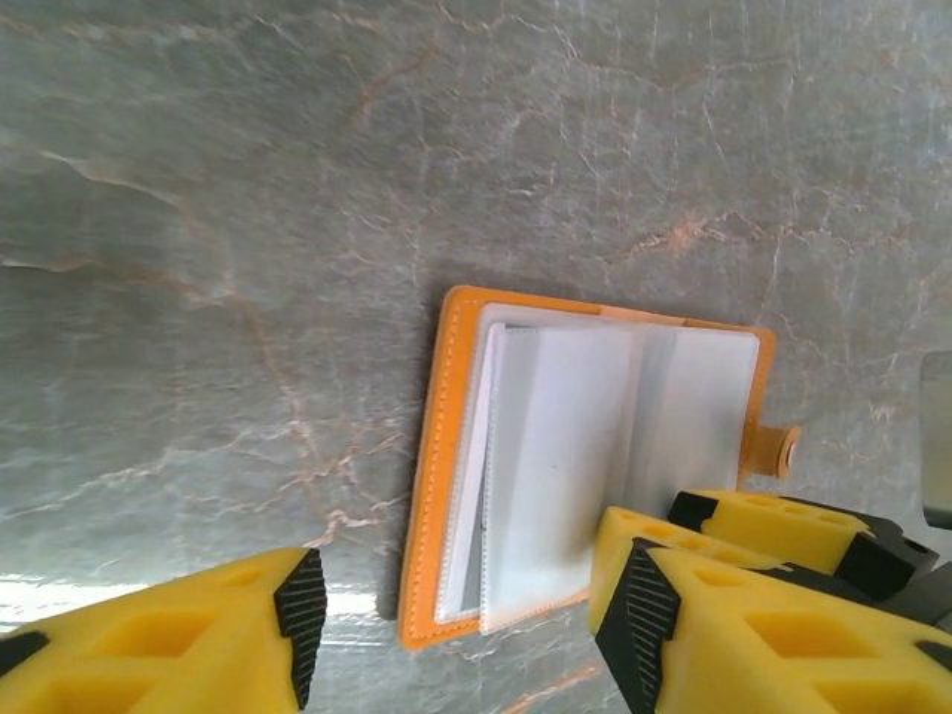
- How far am I from the orange card holder located at [432, 491], measured at the fingertips, in millimeters?
- I'd put it at 70mm.
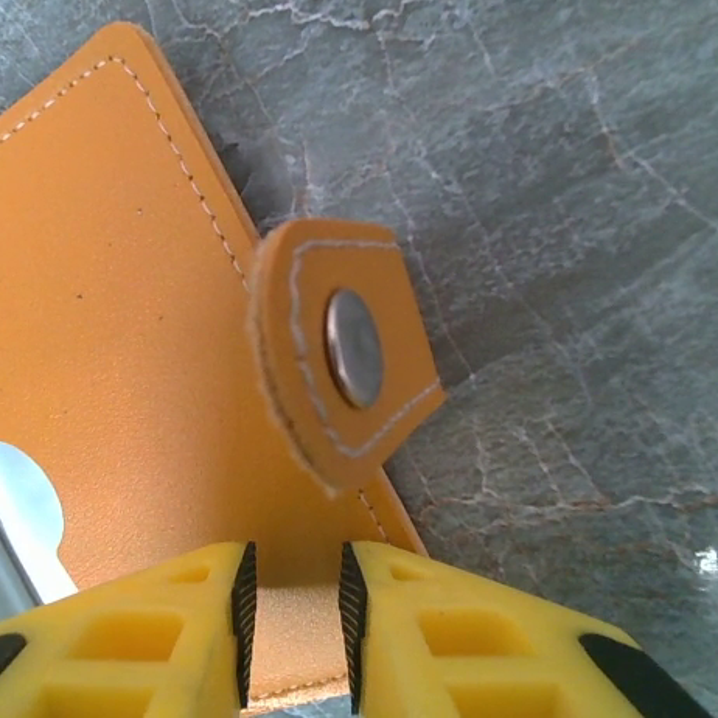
- How far am I from the cover located at [92, 330], measured at the fingertips, in millimeters?
- I'd put it at 48mm.
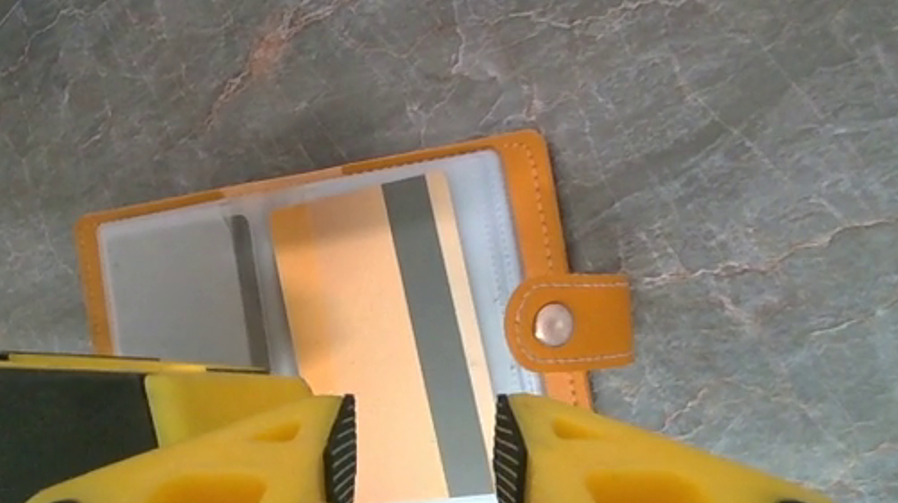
- How far am I from the grey card located at [174, 285], measured at the fingertips, in millimeters?
- I'd put it at 146mm.
